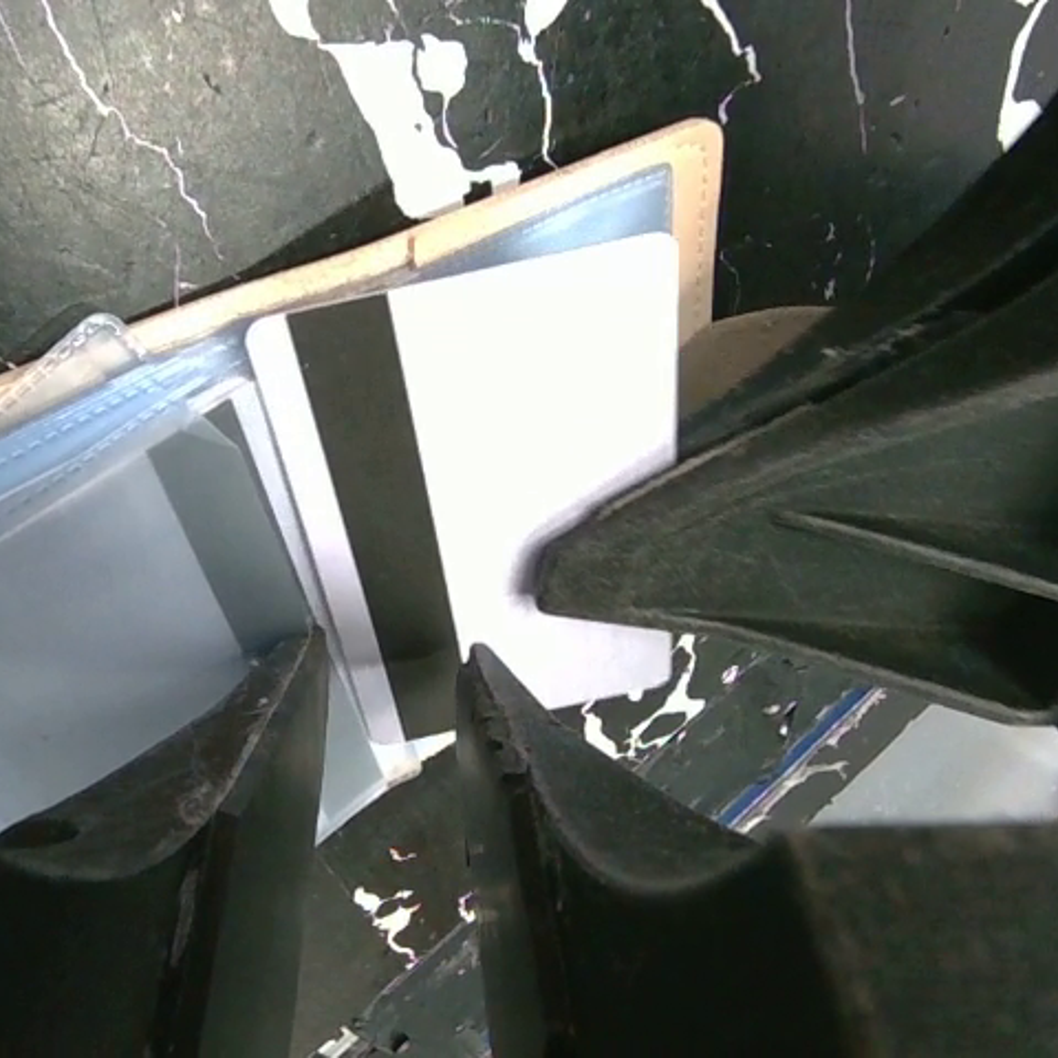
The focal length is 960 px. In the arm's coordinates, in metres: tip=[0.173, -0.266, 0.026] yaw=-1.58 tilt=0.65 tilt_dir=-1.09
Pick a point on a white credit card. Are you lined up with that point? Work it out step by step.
White credit card: at (541, 375)
Where the gripper would land if it went straight down: (373, 643)
Offset right in the picture ≈ 0.023 m
Offset up in the picture ≈ 0.043 m
Picture right, in the arm's axes = (cos(yaw), sin(yaw)) = (cos(-1.58), sin(-1.58)) = (-0.009, -1.000)
Picture up, in the arm's axes = (-sin(yaw), cos(yaw)) = (1.000, -0.009)
Move = offset right × picture right + offset up × picture up = 0.023 × (-0.009, -1.000) + 0.043 × (1.000, -0.009) = (0.043, -0.023) m
Goal = tip + move = (0.173, -0.266) + (0.043, -0.023) = (0.216, -0.289) m
Length of the move = √(0.043² + (-0.023)²) = 0.049 m
Lined up (within 0.02 m)? 0.049 ≥ 0.02, so no
